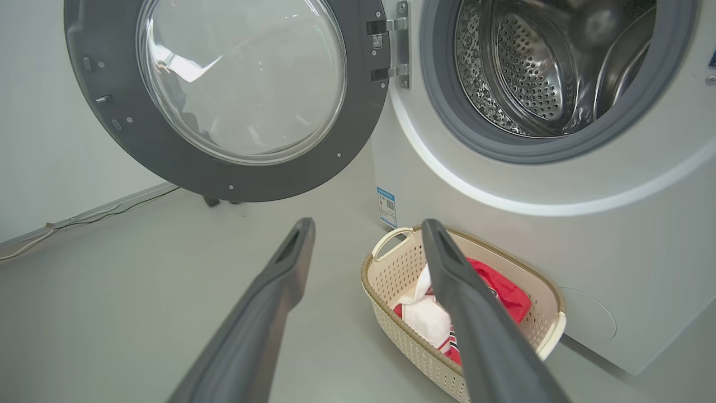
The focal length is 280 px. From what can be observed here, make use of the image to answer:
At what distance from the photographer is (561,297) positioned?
16.03 inches

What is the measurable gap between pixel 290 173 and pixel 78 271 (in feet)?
2.932

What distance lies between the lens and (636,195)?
313 millimetres

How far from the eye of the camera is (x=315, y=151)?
514mm

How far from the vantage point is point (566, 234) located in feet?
1.304

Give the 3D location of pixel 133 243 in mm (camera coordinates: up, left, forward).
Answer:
(-68, 793, 955)

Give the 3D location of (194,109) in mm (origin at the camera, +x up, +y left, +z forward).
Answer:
(170, 240, 402)

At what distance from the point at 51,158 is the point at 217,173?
2.515 feet

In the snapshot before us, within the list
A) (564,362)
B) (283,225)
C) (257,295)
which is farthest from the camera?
(283,225)

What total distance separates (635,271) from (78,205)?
1425mm

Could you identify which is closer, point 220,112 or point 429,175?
point 220,112

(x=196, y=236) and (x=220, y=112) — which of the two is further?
(x=196, y=236)

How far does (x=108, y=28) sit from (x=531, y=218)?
63.7 centimetres

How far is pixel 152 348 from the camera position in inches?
23.67

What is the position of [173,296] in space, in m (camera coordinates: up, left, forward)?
(-0.194, 0.493, 0.728)

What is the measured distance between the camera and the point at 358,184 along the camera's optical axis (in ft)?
3.613

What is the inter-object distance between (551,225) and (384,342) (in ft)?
1.190

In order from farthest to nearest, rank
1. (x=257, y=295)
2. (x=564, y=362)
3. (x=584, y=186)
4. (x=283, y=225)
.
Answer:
1. (x=283, y=225)
2. (x=564, y=362)
3. (x=584, y=186)
4. (x=257, y=295)

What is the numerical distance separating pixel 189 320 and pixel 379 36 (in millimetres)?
735

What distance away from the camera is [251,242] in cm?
87.2

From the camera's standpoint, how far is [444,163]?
53.4cm

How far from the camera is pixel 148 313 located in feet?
2.249

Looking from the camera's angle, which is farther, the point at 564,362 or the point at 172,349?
the point at 172,349
